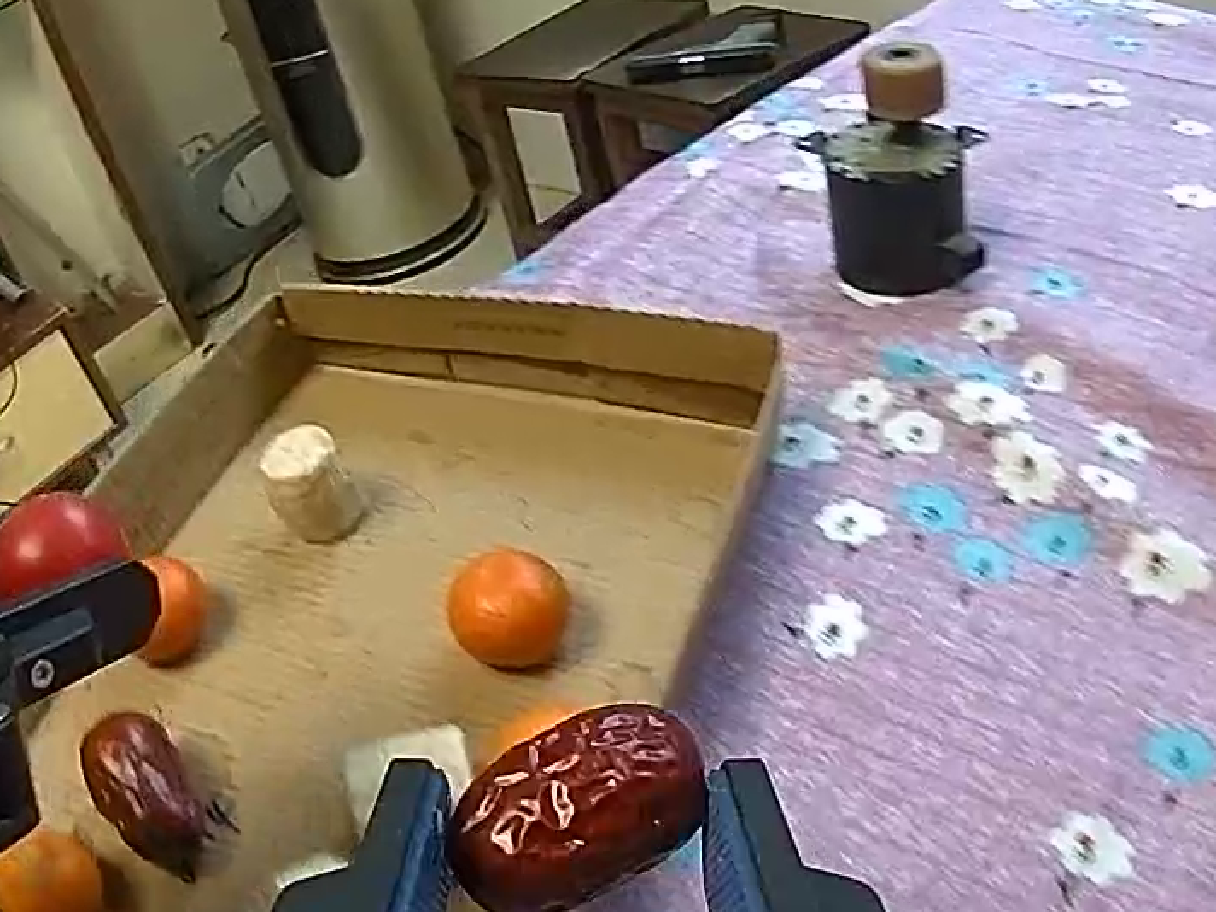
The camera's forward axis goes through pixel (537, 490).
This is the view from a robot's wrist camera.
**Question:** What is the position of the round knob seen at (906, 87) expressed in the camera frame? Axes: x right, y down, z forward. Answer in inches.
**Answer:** (5.0, -6.4, 14.1)

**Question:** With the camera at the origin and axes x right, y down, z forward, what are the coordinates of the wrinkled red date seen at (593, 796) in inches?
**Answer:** (0.1, 1.2, 4.6)

